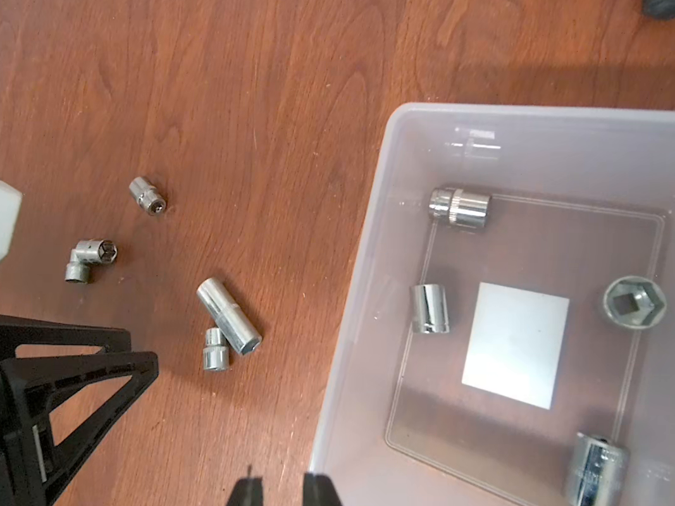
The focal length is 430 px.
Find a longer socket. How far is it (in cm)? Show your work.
Location: (244, 338)
Opposite edges: (203, 282), (253, 350)
Apparent span = √((253 - 203)² + (350 - 282)²) = 84 px
True span ≈ 5.0 cm
Depth = focal length × true span / apparent span = 430 × 5.0 / 84 = 25.6 cm
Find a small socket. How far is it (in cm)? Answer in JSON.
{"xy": [143, 190], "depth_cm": 30.5}
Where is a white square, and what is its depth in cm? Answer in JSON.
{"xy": [514, 348], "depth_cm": 19.0}
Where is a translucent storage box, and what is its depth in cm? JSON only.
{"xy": [666, 198], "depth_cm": 16.2}
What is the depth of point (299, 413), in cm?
23.6
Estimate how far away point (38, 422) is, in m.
0.190
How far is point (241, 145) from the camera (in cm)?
28.4
